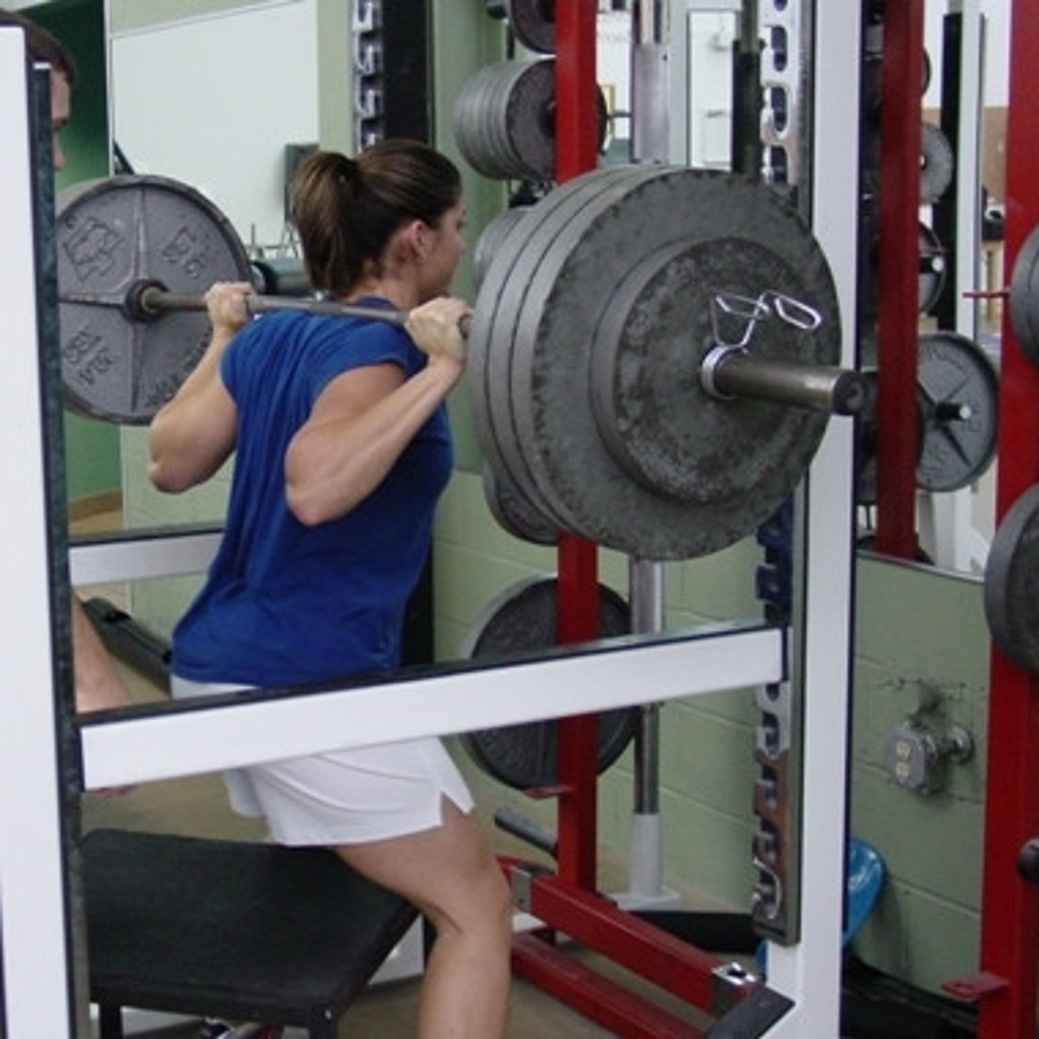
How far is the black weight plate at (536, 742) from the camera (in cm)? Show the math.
Opposite edges: (550, 576), (550, 788)
Physical size ≈ 29.9 cm
Apparent size = 788 − 576 = 212 px
Focal length ≈ 1900 px
Depth = focal length × physical size / apparent size = 1900 × 29.9 / 212 = 268.0 cm
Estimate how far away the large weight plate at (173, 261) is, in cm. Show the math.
Opposite edges: (141, 174), (141, 426)
Physical size ≈ 34.1 cm
Apparent size = 426 − 174 = 252 px
Depth = focal length × physical size / apparent size = 1900 × 34.1 / 252 = 257.1 cm
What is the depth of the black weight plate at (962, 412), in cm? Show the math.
Opposite edges: (955, 332), (954, 491)
Physical size ≈ 21.3 cm
Apparent size = √((955 − 954)² + (491 − 332)²) = 159 px
Depth = focal length × physical size / apparent size = 1900 × 21.3 / 159 = 254.5 cm
